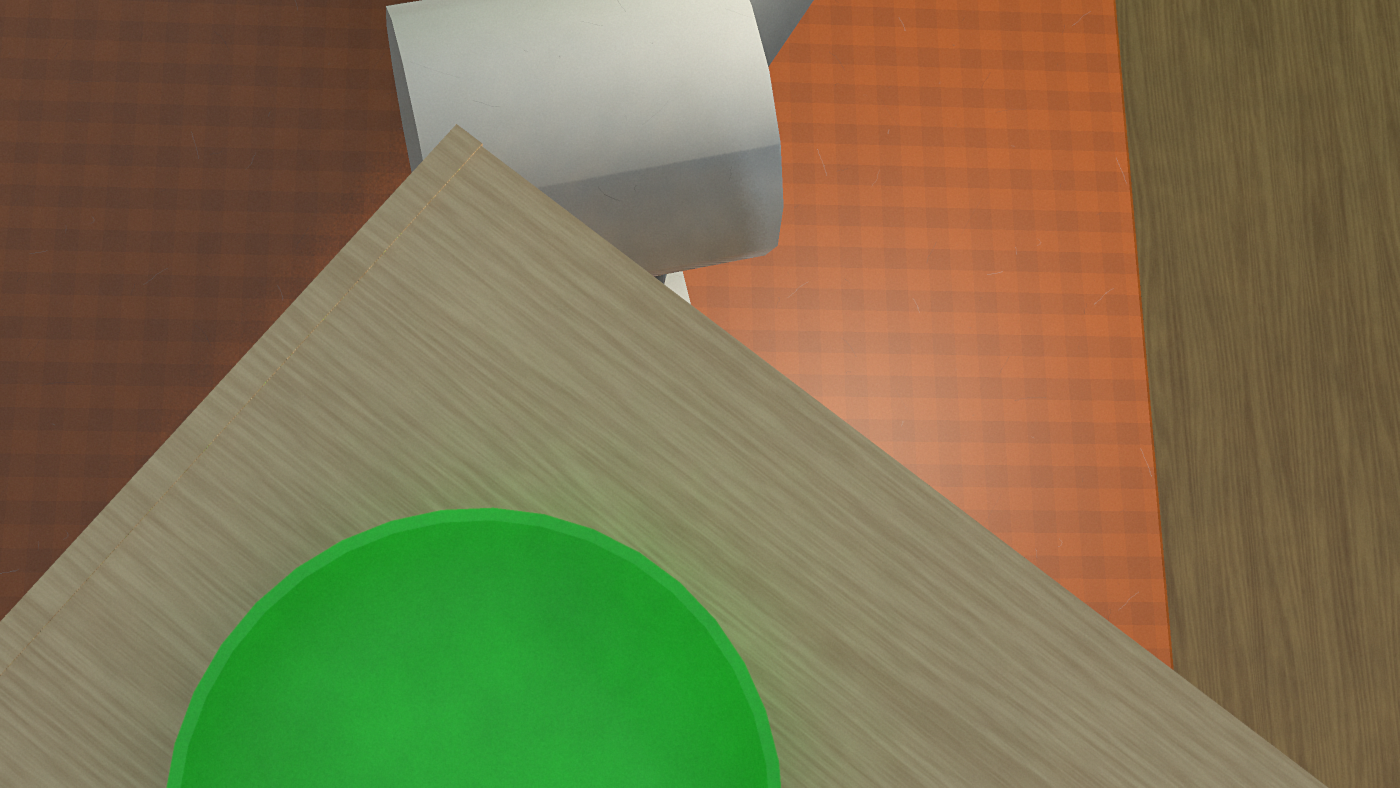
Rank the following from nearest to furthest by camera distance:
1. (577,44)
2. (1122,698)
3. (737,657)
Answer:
(737,657), (1122,698), (577,44)

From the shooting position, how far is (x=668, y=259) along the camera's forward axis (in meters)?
0.658

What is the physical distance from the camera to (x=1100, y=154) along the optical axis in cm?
109.7

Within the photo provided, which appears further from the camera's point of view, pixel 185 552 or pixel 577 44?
pixel 577 44

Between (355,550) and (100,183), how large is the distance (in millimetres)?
651

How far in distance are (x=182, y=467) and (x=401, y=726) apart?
0.272 feet

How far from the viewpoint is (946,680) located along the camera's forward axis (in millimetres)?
476

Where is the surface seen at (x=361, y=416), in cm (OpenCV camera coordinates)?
(-8.3, 0.6, 48.1)

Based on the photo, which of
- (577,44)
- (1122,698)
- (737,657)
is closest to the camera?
(737,657)

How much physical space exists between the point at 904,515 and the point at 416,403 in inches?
4.88

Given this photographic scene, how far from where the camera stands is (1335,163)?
6.896 ft

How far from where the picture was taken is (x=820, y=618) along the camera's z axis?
1.566 ft

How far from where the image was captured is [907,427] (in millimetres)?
1038

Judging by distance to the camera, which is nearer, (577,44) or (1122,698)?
(1122,698)

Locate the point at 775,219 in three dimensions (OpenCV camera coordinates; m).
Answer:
(0.025, -0.058, 0.653)

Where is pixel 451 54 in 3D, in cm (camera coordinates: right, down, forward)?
(-7.9, -10.7, 62.0)

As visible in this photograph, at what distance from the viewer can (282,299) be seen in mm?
1025

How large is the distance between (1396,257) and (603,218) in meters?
1.637

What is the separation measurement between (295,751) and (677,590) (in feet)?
0.312

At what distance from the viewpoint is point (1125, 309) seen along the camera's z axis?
3.513 ft

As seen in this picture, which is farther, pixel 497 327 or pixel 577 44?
pixel 577 44

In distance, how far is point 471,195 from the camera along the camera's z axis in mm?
501

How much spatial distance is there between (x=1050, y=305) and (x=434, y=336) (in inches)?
24.95
